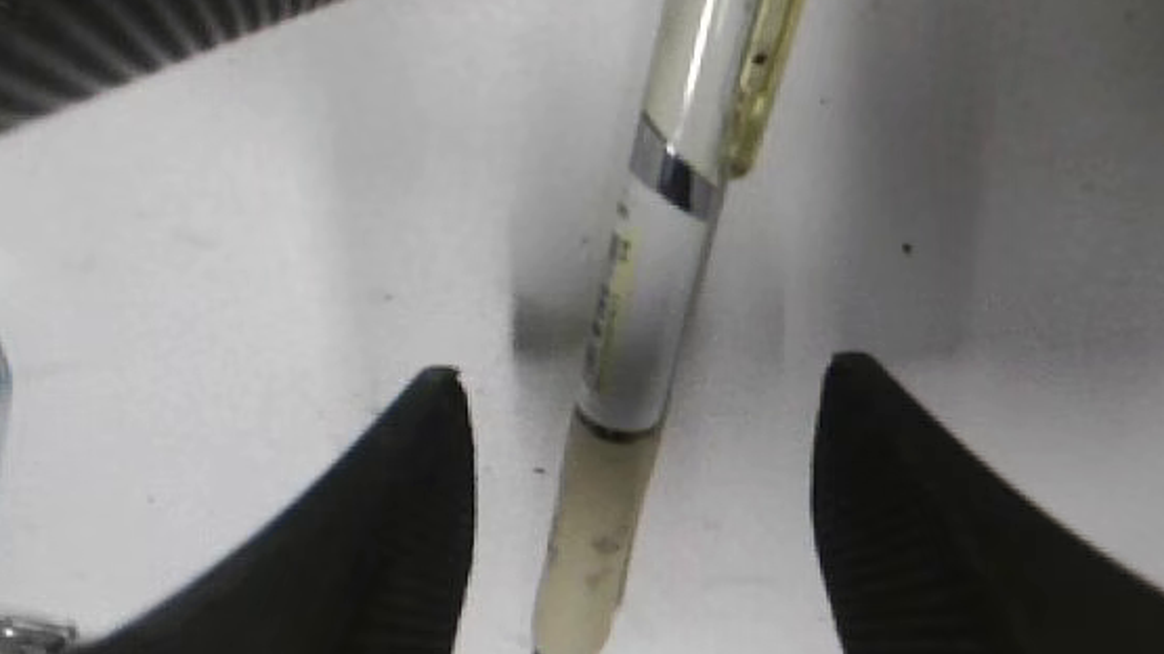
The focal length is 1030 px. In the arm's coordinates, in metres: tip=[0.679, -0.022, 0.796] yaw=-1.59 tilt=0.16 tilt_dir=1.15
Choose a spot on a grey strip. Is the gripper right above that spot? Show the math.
Grey strip: pixel (657, 164)
Spot straight below the gripper: (658, 379)
Offset right in the picture ≈ -0.001 m
Offset up in the picture ≈ 0.029 m
Picture right, in the arm's axes = (cos(yaw), sin(yaw)) = (cos(-1.59), sin(-1.59)) = (-0.019, -1.000)
Picture up, in the arm's axes = (-sin(yaw), cos(yaw)) = (1.000, -0.019)
Move = offset right × picture right + offset up × picture up = -0.001 × (-0.019, -1.000) + 0.029 × (1.000, -0.019) = (0.029, 0.000) m
Target = tip + move = (0.679, -0.022) + (0.029, 0.000) = (0.708, -0.022) m
Length of the move = √(0.029² + 0.000²) = 0.029 m
Lined up (within 0.02 m)? 0.029 ≥ 0.02, so no
